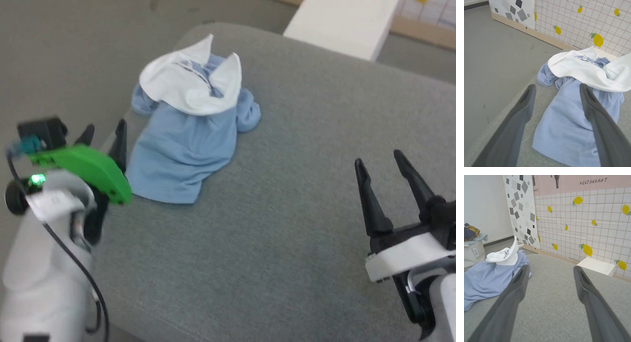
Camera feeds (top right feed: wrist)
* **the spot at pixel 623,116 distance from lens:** 26.1cm
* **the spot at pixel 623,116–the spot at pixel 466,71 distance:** 92.1cm
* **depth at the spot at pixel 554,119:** 21.5cm
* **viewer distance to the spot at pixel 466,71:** 79.2cm
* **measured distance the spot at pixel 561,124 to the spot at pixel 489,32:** 123.7cm
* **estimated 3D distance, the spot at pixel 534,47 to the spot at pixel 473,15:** 91.4cm
